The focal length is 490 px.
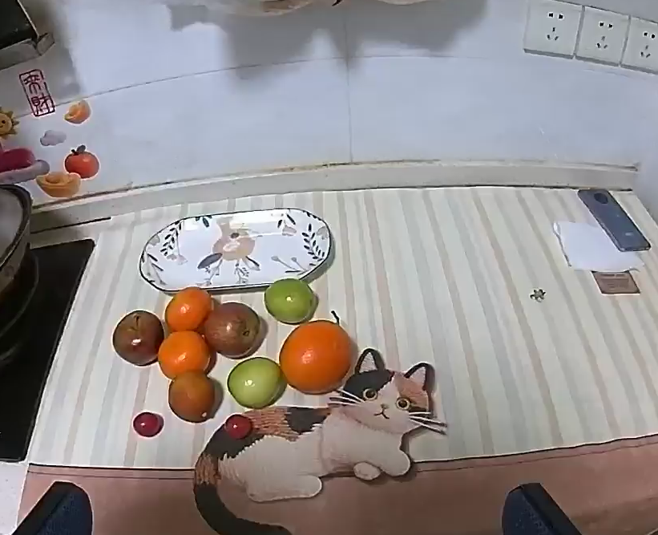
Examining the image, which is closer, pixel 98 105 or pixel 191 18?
pixel 191 18

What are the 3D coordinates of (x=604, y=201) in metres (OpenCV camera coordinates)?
(0.502, -0.137, 0.804)

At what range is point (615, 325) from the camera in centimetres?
61.5

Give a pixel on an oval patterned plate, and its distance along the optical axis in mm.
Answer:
(236, 249), 731 mm

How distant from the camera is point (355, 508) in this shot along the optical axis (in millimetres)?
459

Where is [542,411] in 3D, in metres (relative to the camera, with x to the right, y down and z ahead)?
(0.254, 0.160, 0.528)

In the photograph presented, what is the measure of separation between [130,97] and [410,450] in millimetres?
634

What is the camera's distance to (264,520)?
1.478ft

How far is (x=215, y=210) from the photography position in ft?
2.660

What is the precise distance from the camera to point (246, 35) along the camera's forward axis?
64.6 centimetres

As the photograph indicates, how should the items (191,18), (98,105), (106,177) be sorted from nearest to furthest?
(191,18), (98,105), (106,177)

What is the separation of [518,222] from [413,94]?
261 millimetres

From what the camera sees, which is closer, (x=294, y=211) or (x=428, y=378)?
(x=428, y=378)

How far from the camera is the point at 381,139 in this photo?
78.7 cm

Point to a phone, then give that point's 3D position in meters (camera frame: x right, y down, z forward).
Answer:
(611, 221), at (0.493, -0.096, 0.766)

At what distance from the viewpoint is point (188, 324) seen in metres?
0.589

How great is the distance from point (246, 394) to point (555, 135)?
66.6 cm

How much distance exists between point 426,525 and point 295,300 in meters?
0.309

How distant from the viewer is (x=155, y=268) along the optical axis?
70.2 cm
